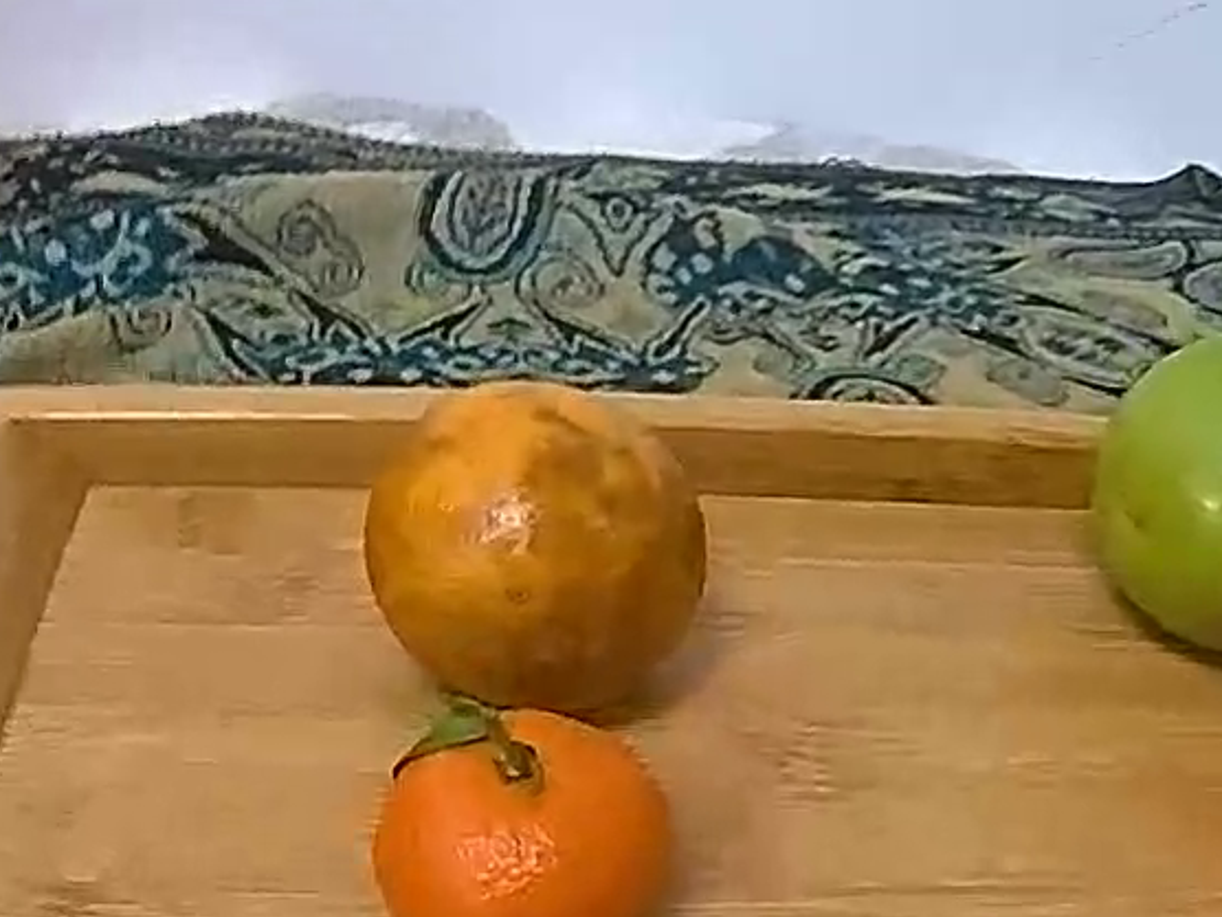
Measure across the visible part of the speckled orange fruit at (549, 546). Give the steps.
True size: about 5.2 cm
Endpoints: (365, 529), (704, 562)
Size in pixels = sqrt((704 - 365)^2 + (562 - 529)^2) = 341 px
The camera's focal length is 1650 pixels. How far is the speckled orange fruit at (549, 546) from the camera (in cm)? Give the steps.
Depth = focal length * true size / size in pixels = 1650 * 5.2 / 341 = 25.2 cm
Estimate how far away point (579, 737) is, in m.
0.22
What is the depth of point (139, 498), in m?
0.31
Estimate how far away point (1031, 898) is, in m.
0.24
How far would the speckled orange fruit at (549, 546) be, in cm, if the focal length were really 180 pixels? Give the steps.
Depth = focal length * true size / size in pixels = 180 * 5.2 / 341 = 2.7 cm
